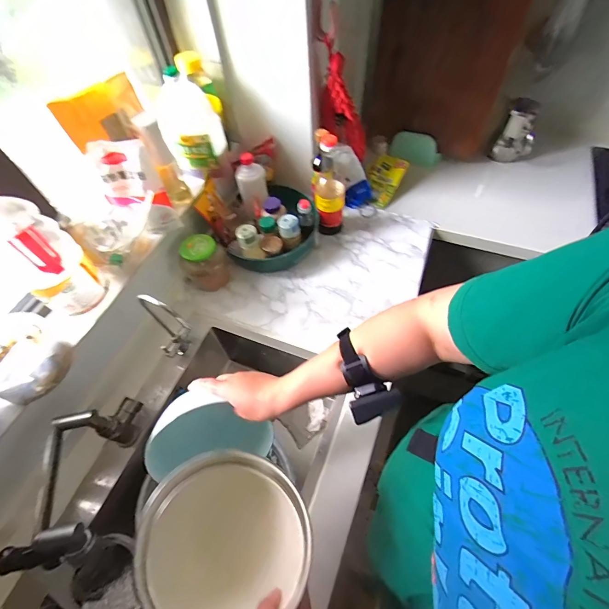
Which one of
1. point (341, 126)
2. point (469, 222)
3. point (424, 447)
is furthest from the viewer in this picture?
point (469, 222)

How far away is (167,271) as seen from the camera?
0.86 metres

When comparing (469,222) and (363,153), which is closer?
(363,153)

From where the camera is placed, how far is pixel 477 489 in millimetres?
253

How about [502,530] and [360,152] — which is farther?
[360,152]

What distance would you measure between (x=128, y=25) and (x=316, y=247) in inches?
27.00

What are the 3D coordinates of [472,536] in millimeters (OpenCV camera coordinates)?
(122, 168, 247)

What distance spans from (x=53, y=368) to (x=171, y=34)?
0.78 metres

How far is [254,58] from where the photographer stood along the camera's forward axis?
0.83 meters

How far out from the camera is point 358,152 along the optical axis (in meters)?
0.99

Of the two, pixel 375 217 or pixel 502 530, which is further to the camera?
pixel 375 217

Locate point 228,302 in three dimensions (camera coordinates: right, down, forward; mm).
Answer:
(-200, -5, 898)

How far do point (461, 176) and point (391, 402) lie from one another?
1.02 meters

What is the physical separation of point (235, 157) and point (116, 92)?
37.2cm

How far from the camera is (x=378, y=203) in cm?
106.9

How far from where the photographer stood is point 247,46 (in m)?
0.81

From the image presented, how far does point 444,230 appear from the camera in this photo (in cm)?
101.0

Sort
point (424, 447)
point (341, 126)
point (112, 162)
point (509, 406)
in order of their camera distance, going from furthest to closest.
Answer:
point (341, 126) → point (112, 162) → point (424, 447) → point (509, 406)

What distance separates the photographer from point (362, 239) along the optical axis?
1.00m

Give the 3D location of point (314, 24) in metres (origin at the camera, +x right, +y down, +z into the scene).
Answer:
(0.023, -0.631, 0.770)

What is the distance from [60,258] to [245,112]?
0.62 metres

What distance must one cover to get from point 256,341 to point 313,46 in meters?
0.71

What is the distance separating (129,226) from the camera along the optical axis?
2.544 feet
